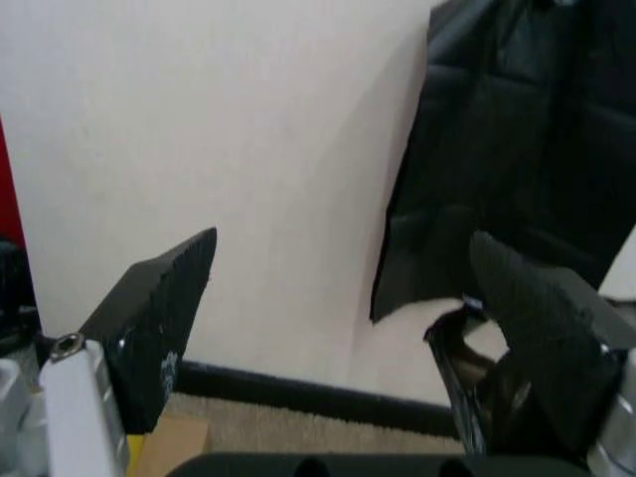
how much further is the spot at (140, 180) than the spot at (153, 342) from the cam
Measure in mm.
Answer: About 330 mm.
Does the spot at (136, 135) fall at a range of less than 770 mm from the camera?
Answer: Yes.
Not the pixel distance, the real one: how far is the spot at (140, 180) from the spot at (177, 72)? Measure in mm.
Answer: I get 119 mm.
What depth does the camera see the spot at (177, 72) at? Measure in mm.
Answer: Close to 367 mm.
Compute the depth of the spot at (98, 25) in camera coordinates. Measure in mm.
Answer: The depth is 349 mm.
Estimate the real-world distance between the spot at (98, 25) and the spot at (403, 206). Measure in mm.
Answer: About 369 mm.
